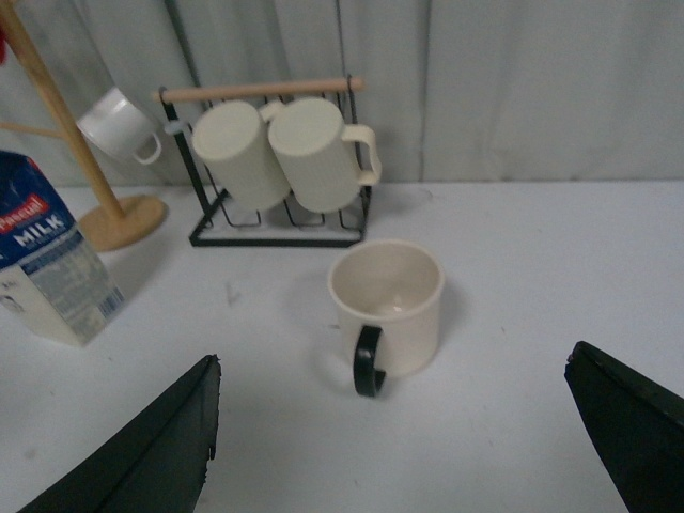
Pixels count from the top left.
Measure longest side of the cup at 386,283. Use inches. -> about 4.7 inches
Am I right that the cup at 386,283 is wider than 5 inches? Answer yes or no. -> no
Find the distance between the cup at 386,283 and the camera. Use inches. -> about 16.2 inches
